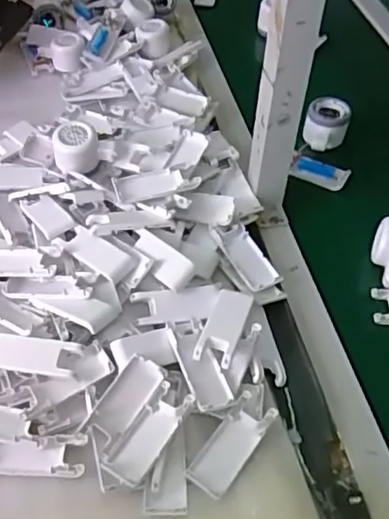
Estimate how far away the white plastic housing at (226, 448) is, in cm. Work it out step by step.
Endpoints: (267, 388), (196, 486)
True size ≈ 11.5 cm
Apparent size = √((267 - 196)² + (486 - 388)²) = 121 px
Focal length ≈ 580 px
Distance from the camera = focal length × true size / apparent size = 580 × 11.5 / 121 = 55.1 cm
